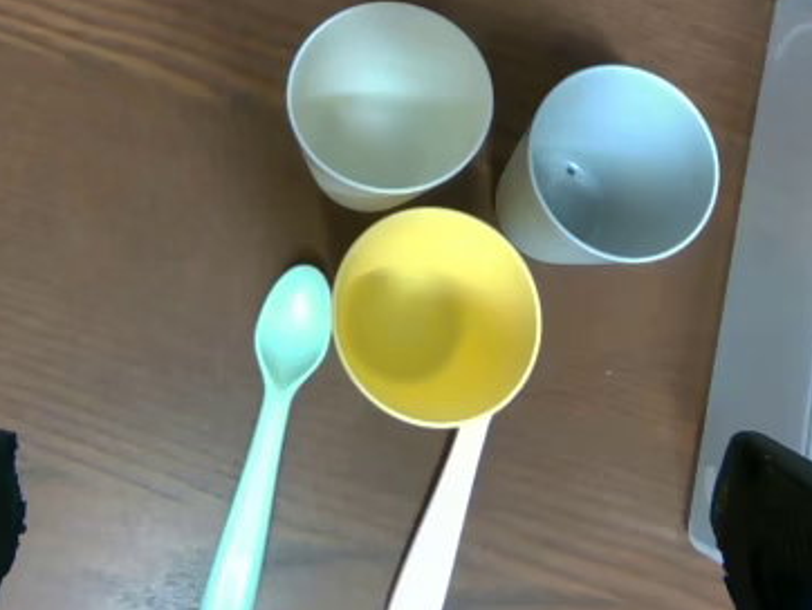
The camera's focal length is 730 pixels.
lateral gap from the jaws to the yellow cup seen at [434, 288] ... 3.6 centimetres to the right
the spoon seen at [294, 321] from gripper fingertips ... 23.4 centimetres
fingers to the yellow cup seen at [434, 288] forward along the gripper's axis ... 21.5 centimetres
